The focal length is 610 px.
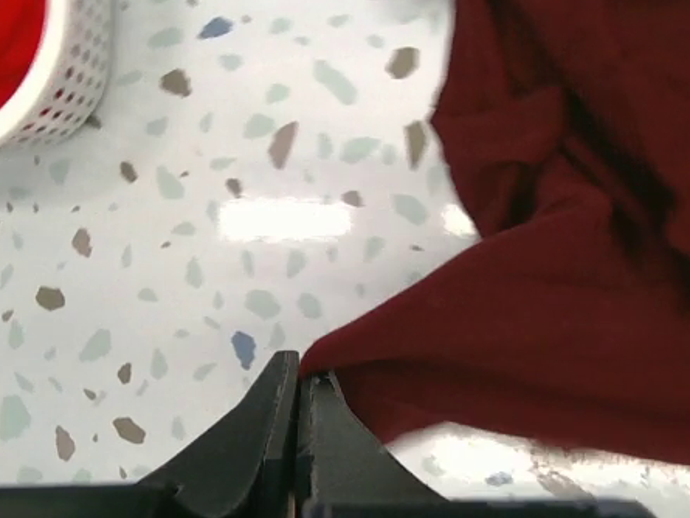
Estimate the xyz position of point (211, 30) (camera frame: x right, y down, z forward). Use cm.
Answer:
(-7.7, -13.1, 34.6)

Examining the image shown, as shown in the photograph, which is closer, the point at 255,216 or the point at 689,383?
the point at 689,383

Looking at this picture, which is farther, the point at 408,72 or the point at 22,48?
the point at 408,72

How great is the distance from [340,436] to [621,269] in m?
0.220

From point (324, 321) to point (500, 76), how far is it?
0.517ft

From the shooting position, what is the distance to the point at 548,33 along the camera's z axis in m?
0.285

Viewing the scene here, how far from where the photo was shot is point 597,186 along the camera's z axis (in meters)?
0.295

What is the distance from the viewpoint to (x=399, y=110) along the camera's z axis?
331 mm

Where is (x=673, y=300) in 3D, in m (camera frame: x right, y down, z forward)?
(0.150, 0.019, 0.276)

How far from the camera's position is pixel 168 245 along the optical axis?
0.347 m

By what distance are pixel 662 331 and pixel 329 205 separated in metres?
0.175

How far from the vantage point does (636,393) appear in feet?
0.898

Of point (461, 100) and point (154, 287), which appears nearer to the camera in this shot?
point (461, 100)

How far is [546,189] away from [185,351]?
0.703 ft

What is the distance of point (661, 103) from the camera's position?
291 millimetres

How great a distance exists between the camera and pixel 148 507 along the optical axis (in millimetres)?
34

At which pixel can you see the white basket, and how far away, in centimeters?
(79, 44), 29.7 centimeters

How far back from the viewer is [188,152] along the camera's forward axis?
1.135 ft
